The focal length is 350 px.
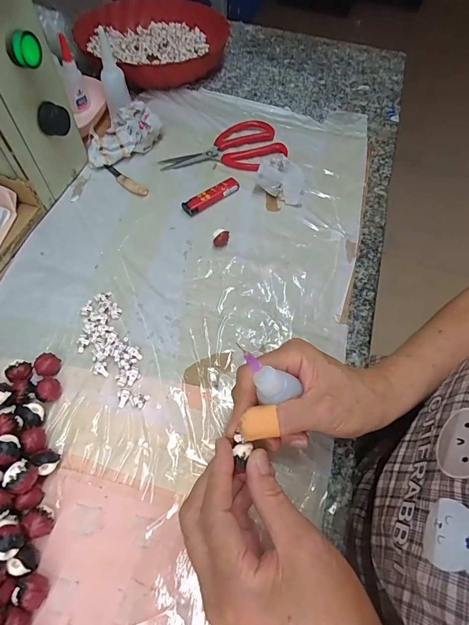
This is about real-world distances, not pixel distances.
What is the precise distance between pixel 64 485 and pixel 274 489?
16.8 cm

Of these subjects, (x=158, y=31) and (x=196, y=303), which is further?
(x=158, y=31)

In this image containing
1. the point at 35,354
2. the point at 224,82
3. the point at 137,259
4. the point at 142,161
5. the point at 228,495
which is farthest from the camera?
the point at 224,82

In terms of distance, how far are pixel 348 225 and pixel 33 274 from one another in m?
0.357

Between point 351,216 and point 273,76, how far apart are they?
14.12 inches

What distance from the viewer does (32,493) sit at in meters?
0.256

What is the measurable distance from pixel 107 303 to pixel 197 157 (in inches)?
9.61

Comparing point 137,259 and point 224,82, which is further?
point 224,82

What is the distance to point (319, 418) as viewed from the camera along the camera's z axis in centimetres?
22.8

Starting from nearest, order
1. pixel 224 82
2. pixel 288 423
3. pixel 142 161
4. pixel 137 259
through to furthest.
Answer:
pixel 288 423, pixel 137 259, pixel 142 161, pixel 224 82

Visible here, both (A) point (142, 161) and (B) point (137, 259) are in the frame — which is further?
(A) point (142, 161)

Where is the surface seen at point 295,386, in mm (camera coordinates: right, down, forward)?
(42, 51, 240)

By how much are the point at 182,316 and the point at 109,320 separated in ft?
0.230

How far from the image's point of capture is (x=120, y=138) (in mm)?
460

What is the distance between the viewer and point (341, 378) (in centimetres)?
24.4

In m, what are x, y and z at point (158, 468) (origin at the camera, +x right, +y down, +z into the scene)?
(-0.060, 0.123, 0.277)

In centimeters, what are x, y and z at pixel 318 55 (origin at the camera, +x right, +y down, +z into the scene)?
(15.8, -48.4, 66.1)

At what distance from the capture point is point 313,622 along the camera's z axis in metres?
0.172

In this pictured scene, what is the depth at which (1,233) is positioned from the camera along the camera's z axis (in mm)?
370

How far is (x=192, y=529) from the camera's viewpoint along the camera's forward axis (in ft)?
0.661

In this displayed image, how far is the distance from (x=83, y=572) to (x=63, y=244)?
30.8cm

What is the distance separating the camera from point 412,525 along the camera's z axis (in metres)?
0.193

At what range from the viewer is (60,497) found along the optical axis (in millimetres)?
266
